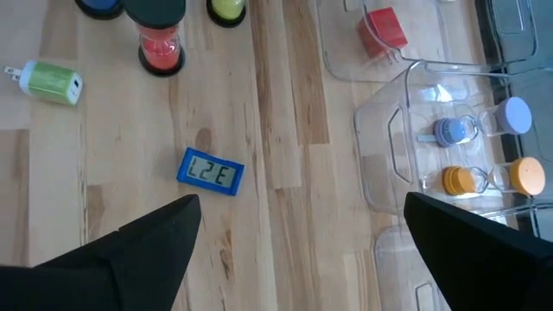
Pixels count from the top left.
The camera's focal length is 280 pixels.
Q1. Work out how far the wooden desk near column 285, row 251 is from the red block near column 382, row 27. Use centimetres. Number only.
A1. 31.2

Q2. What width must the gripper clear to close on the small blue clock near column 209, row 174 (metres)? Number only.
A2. 0.034

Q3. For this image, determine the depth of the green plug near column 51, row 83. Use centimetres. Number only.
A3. 24.2

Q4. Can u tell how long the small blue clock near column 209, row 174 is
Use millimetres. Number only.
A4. 63

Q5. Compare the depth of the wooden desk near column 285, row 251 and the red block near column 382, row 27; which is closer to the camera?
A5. wooden desk

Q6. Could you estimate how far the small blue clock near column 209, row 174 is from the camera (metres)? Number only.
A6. 0.291

